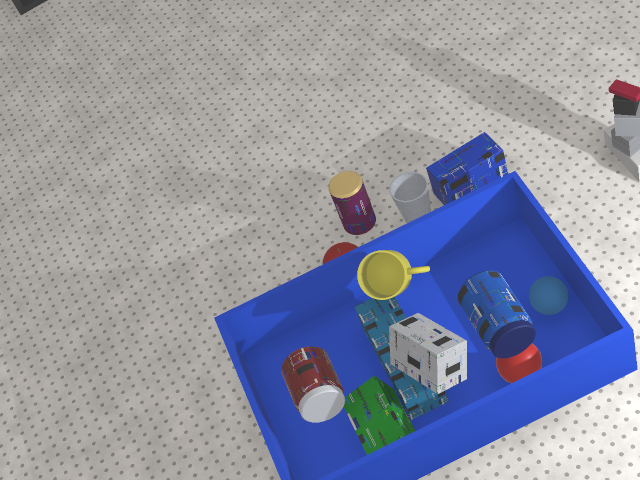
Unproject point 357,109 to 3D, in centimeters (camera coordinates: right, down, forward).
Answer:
(8.0, -27.7, 246.2)

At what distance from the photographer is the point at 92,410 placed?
84.94 inches

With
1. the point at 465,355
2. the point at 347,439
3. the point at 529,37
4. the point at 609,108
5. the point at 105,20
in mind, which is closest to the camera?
the point at 465,355

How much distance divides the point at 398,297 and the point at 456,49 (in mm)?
650

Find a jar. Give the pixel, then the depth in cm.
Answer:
(313,384), 189.5 cm

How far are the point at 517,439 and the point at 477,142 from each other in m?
0.60

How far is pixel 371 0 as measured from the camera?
2.67 metres

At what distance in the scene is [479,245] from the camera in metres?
2.15

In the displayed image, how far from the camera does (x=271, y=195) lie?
237.4cm

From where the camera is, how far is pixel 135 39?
2815 mm

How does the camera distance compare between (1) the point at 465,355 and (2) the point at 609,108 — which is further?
(2) the point at 609,108

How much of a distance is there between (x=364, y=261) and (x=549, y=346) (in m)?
0.35

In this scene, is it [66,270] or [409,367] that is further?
[66,270]

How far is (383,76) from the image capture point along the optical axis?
250.3 centimetres

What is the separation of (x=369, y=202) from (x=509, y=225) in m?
0.27

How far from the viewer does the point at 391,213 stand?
2.26 metres

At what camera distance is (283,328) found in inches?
84.00

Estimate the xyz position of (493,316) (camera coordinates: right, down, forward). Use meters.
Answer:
(0.278, 0.122, 1.856)
